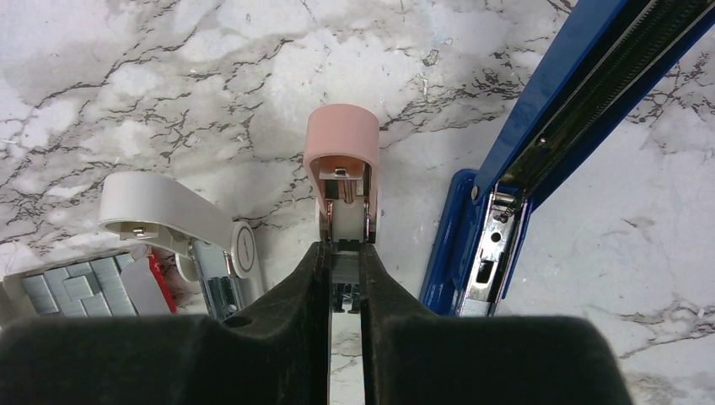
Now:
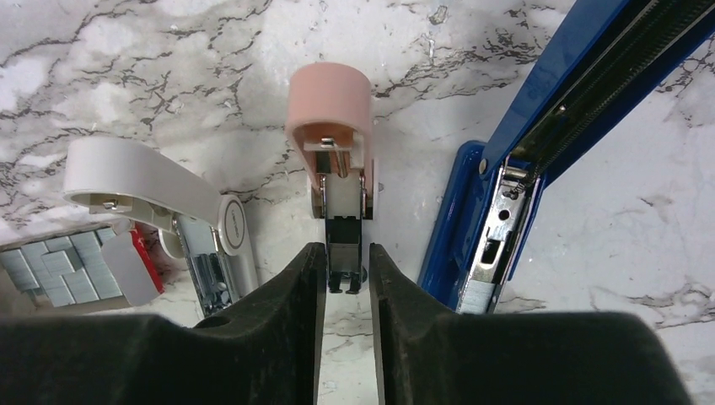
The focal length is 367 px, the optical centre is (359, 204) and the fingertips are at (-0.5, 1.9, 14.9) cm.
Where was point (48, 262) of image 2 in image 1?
[69, 287]
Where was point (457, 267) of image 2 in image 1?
[454, 287]
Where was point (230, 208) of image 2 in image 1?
[242, 234]
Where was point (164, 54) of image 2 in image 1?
[184, 95]
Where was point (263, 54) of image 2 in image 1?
[273, 94]
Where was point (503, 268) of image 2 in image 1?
[497, 287]
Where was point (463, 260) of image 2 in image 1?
[459, 280]
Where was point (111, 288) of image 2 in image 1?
[127, 311]
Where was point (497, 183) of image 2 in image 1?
[488, 208]
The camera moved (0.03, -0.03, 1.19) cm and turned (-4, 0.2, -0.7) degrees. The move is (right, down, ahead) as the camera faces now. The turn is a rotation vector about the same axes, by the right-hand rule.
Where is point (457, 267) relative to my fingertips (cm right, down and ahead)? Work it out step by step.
Match in image 1: (454, 287)
Lens distortion: small
With the camera's turn undone = (454, 287) rotated by (4, -0.2, 0.7) degrees = (451, 262)
Disparity in x = 451 - 457 = -6 px, too small to triangulate
Depth ≈ 15.8 cm
Right of the camera = (x - centre x) * depth / focal length = (457 - 359) * 15.8 / 367 = 4.2 cm
Down from the camera = (y - centre y) * depth / focal length = (267 - 204) * 15.8 / 367 = 2.7 cm
From the fingertips = (right, down, depth) - fingertips = (4.2, 2.7, 15.8) - (-0.5, 1.9, 14.9) = (4.7, 0.8, 0.9) cm
Between the fingers? maybe
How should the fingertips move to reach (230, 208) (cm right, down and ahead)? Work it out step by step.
Match in image 1: (242, 234)
Lens distortion: small, but the shift is too small to rely on once the turn is undone
Depth ≈ 15.2 cm
Right of the camera = (x - centre x) * depth / focal length = (230 - 359) * 15.2 / 367 = -5.3 cm
Down from the camera = (y - centre y) * depth / focal length = (208 - 204) * 15.2 / 367 = 0.2 cm
From the fingertips = (right, down, depth) - fingertips = (-5.3, 0.2, 15.2) - (-0.5, 1.9, 14.9) = (-4.8, -1.7, 0.3) cm
Between the fingers? maybe
